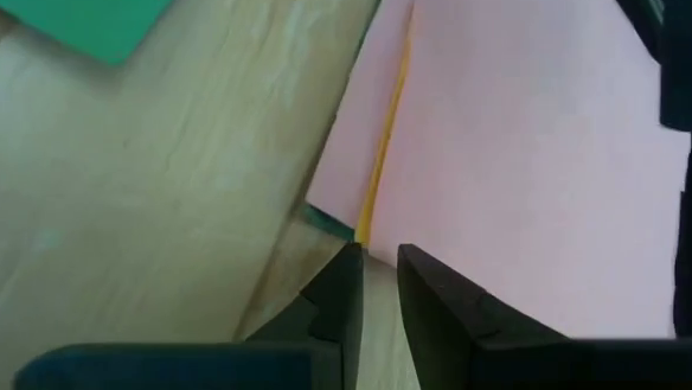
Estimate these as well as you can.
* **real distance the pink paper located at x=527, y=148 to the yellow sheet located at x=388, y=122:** 93 millimetres
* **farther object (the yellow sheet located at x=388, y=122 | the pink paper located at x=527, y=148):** the pink paper
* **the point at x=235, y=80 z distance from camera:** 103 millimetres
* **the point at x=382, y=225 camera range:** 127 millimetres
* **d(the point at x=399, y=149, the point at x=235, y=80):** 60 millimetres
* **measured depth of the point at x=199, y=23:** 99 millimetres
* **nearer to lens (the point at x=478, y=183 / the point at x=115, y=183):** the point at x=115, y=183
